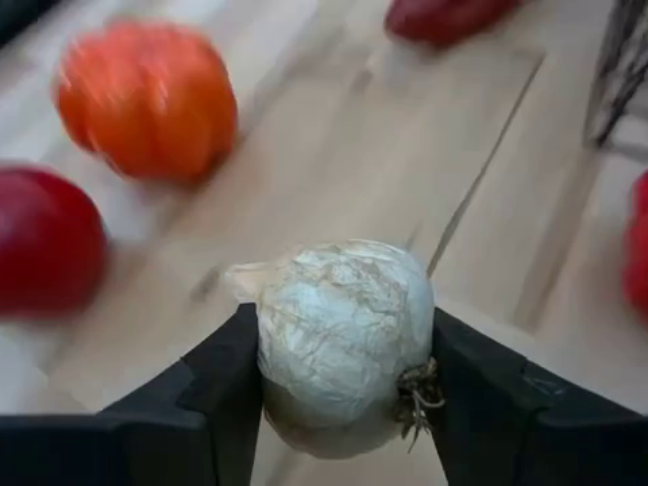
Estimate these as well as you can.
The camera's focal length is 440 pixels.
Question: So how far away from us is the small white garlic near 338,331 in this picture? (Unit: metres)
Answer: Close to 0.081 metres.

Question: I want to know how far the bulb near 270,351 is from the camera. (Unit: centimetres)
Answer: The camera is 8.3 centimetres from the bulb near 270,351.

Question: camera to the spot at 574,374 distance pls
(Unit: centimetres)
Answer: About 15.4 centimetres from the camera.

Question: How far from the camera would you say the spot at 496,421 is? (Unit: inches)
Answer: 2.7 inches or so.

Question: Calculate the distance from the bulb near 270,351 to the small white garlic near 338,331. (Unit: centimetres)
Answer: They're about 1.4 centimetres apart.

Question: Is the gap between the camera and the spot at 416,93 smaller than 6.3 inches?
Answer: no

